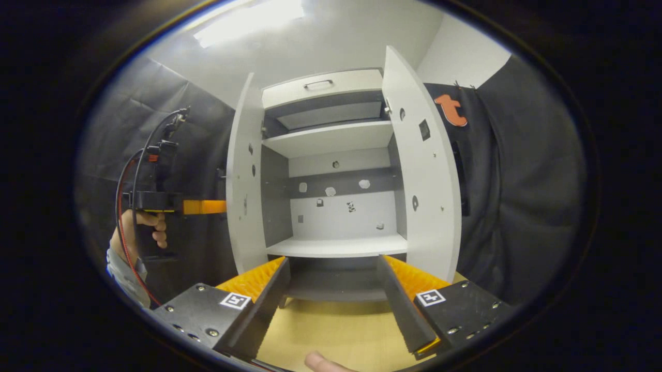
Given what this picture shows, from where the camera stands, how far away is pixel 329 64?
1.254 m

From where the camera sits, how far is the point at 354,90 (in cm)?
49.4

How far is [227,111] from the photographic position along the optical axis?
33.20 inches

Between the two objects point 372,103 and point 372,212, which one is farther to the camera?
point 372,212

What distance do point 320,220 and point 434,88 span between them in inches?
47.67

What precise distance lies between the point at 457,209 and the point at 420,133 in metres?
0.177

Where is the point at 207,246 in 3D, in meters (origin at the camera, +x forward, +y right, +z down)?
(0.797, -0.819, 0.417)

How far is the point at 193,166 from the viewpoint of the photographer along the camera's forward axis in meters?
0.649

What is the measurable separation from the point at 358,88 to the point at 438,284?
2.101 ft

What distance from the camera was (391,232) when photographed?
727mm

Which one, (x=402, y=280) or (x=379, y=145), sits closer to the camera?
(x=402, y=280)

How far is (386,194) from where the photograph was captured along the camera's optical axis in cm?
74.3

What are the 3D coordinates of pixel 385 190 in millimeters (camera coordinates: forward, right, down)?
(745, 247, 4)

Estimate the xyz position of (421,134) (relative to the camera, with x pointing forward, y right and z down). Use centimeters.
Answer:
(26.4, 16.8, -11.9)

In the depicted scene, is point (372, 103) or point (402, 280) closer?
point (402, 280)

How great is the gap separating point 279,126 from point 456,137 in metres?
0.957

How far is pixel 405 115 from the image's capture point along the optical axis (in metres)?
0.325

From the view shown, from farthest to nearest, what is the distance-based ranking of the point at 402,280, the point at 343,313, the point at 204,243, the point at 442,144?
the point at 204,243 > the point at 343,313 > the point at 442,144 > the point at 402,280

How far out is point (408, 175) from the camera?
1.265ft

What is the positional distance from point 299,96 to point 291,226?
0.681 m

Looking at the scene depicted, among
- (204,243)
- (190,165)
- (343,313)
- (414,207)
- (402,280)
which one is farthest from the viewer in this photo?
(204,243)

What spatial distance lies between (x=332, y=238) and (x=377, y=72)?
88.0cm

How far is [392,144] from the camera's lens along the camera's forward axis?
2.010 ft
